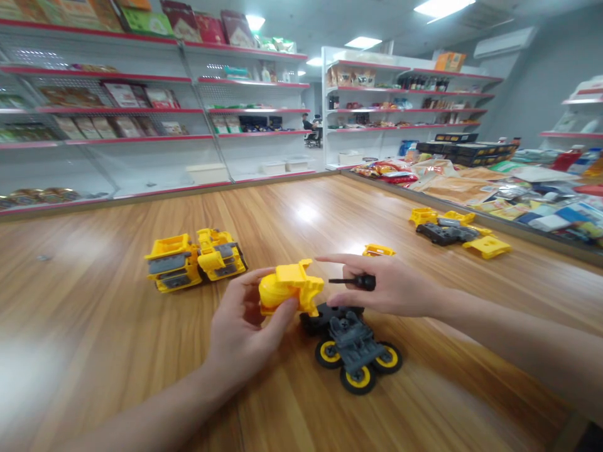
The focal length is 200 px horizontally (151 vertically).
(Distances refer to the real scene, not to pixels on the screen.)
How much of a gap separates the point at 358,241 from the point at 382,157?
12.602ft

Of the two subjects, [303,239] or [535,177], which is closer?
[303,239]

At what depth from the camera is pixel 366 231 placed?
1.454ft

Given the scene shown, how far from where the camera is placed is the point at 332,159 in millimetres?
3094

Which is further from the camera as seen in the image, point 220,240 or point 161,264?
point 220,240

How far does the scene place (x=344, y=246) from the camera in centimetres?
40.3

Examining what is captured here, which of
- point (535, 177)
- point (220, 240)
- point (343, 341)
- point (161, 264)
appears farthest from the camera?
point (535, 177)

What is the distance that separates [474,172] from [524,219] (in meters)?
0.35

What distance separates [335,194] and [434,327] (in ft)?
1.78

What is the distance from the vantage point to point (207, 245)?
12.06 inches

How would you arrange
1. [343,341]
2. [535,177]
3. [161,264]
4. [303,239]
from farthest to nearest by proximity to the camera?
[535,177], [303,239], [161,264], [343,341]

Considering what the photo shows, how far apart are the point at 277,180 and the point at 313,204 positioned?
34.9cm

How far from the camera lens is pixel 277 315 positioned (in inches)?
7.52

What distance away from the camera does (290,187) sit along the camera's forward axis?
2.512ft

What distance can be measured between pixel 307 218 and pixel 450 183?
0.50m

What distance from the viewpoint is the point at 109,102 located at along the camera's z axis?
6.081 feet

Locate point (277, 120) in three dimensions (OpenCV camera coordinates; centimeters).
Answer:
(-29.1, -177.8, 251.3)

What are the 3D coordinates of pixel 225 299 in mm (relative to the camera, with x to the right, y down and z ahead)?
(-72, 93, 196)

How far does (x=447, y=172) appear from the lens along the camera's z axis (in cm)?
66.2

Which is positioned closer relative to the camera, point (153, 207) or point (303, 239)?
point (303, 239)

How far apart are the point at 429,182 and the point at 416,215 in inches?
11.82

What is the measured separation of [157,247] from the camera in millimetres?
352

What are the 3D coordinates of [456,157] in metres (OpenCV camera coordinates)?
(0.633, -0.375, 0.735)
